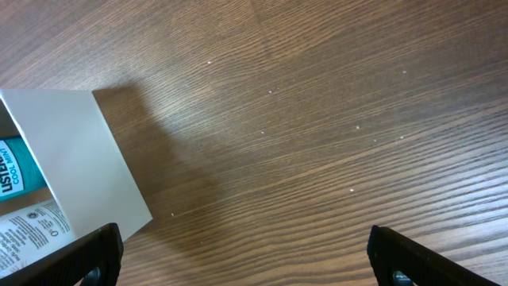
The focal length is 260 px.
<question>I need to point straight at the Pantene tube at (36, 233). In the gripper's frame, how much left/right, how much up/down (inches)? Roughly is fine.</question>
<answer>It's 8 in left and 4 in down in the gripper's frame.</answer>
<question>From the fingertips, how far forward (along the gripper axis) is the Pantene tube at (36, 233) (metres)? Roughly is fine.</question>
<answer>The Pantene tube at (36, 233): 0.10 m.</answer>
